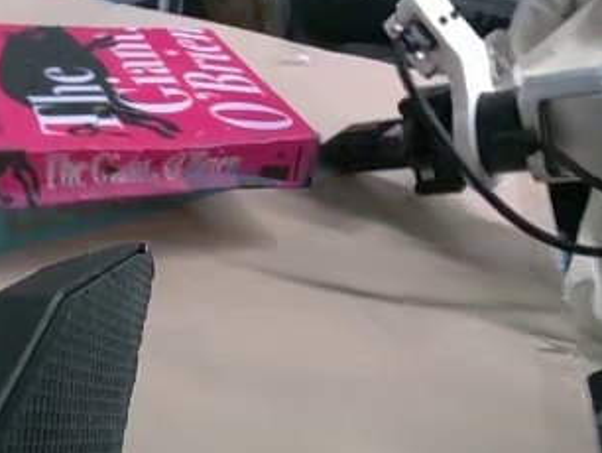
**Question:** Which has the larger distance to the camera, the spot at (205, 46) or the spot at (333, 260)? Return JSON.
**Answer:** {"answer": "spot at (205, 46)"}

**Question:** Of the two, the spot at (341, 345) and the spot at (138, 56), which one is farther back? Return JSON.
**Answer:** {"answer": "spot at (138, 56)"}

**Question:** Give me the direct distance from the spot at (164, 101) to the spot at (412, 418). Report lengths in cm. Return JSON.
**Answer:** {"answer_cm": 19.0}

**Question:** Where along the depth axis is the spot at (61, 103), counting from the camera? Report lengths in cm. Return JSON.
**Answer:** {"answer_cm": 35.6}

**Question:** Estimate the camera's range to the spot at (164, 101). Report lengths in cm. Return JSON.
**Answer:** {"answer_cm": 37.8}

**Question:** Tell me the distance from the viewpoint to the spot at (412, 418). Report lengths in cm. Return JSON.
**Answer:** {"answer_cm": 30.4}

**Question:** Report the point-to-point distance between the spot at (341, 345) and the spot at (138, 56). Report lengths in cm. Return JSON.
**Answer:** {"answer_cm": 19.9}

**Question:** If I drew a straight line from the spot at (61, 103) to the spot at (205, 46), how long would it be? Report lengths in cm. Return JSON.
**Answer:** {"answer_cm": 12.3}

